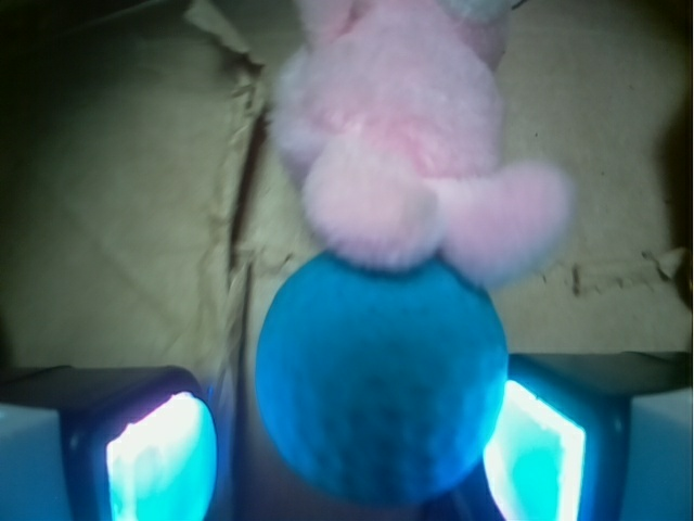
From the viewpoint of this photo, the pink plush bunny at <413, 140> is 4.9 cm away.
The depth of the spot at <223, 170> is 7.8 cm.
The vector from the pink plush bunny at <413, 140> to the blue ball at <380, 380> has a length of 3.2 cm.
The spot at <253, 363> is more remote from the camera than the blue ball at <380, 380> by 3.0 cm.
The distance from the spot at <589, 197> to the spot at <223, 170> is 8.4 cm.
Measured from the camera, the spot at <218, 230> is 7.7 cm away.
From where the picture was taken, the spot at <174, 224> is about 7.8 cm away.
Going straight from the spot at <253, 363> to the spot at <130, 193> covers 4.8 cm.
